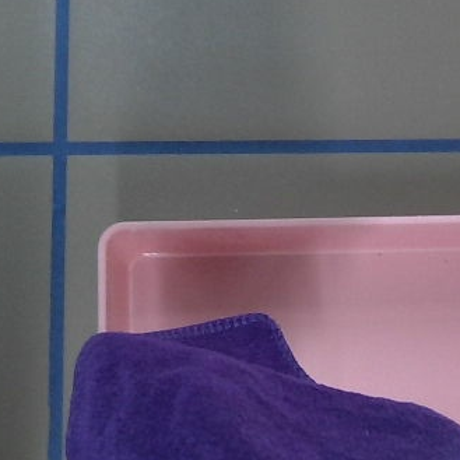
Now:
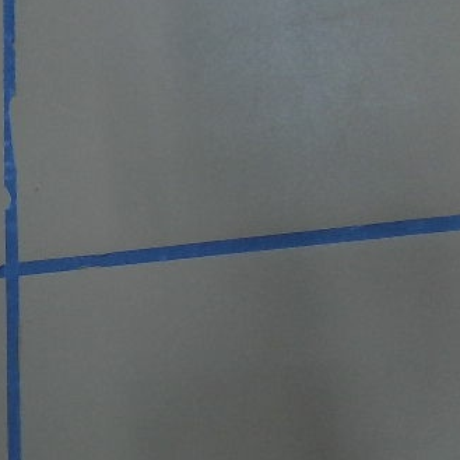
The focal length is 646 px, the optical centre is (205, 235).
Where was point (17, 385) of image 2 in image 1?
out of view
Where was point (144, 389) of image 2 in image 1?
out of view
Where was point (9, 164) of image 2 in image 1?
out of view
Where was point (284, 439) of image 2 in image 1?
out of view
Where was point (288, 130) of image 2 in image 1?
out of view
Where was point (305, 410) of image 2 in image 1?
out of view
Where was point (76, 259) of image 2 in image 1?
out of view
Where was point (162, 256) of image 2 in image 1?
out of view
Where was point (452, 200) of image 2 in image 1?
out of view
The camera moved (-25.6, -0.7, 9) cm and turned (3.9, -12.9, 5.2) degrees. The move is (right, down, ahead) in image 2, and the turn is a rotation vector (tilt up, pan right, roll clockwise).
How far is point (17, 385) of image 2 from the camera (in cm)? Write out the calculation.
In image 1: out of view, so can't triangulate
Depth ≈ 44.7 cm
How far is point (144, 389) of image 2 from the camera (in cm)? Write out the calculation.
In image 1: out of view, so can't triangulate
Depth ≈ 43.0 cm
